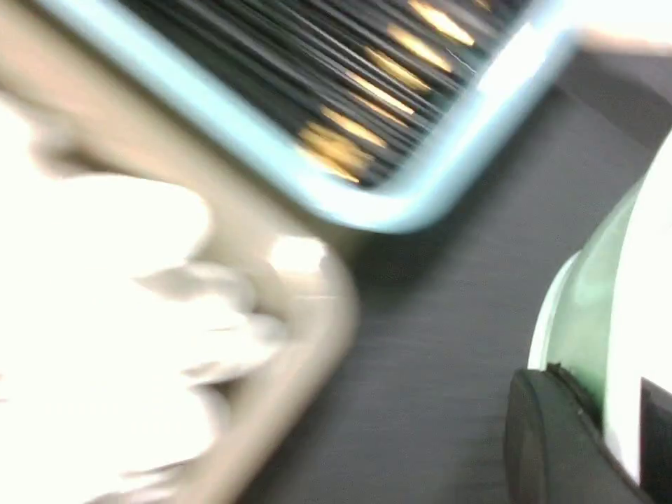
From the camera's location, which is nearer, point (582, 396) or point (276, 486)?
point (582, 396)

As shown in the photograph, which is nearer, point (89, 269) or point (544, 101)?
point (89, 269)

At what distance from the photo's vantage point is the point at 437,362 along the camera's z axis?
13.28 inches

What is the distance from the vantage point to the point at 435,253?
34.9 centimetres

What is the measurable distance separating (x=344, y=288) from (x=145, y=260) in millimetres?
107

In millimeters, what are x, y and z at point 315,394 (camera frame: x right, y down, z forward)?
(-11, 75, 333)

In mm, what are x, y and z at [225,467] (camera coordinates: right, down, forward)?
(-50, 99, 287)

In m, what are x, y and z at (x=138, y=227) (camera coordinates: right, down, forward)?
(-0.089, -0.011, 0.285)

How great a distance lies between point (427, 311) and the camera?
0.342 meters

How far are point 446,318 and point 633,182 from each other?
132 mm

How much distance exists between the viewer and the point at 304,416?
12.98 inches

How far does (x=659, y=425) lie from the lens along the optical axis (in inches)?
3.70

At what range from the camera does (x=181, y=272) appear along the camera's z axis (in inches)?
11.56

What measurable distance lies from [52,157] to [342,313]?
161 mm

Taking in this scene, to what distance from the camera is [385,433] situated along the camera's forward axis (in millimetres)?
329

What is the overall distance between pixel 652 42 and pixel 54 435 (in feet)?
1.263

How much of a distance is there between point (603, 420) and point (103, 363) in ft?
0.774

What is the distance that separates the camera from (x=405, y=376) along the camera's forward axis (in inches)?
13.21

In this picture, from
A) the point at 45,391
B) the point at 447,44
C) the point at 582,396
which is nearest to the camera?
the point at 582,396

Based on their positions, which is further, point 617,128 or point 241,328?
point 617,128

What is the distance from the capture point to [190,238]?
0.945ft

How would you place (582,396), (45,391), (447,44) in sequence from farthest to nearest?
(447,44), (45,391), (582,396)

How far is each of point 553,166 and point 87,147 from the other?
0.248 m
